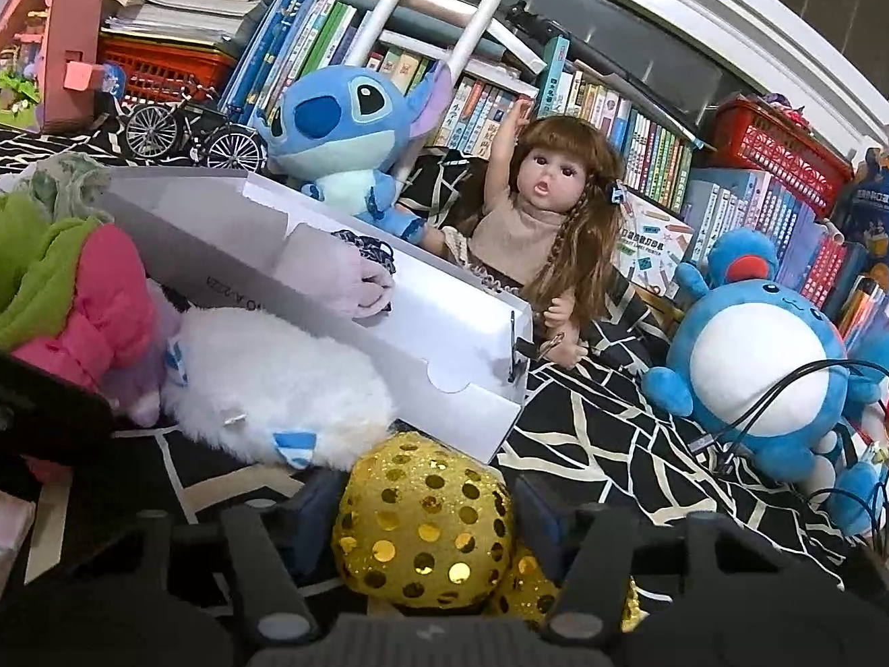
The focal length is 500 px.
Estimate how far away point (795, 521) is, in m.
0.341
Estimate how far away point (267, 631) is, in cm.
5.4
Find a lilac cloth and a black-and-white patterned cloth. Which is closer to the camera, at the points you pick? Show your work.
Lilac cloth: pixel (320, 267), depth ≈ 26.6 cm
Black-and-white patterned cloth: pixel (586, 431), depth ≈ 32.3 cm
Compare the depths: 26.6 < 32.3
Closer to the camera: lilac cloth
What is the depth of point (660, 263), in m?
0.562
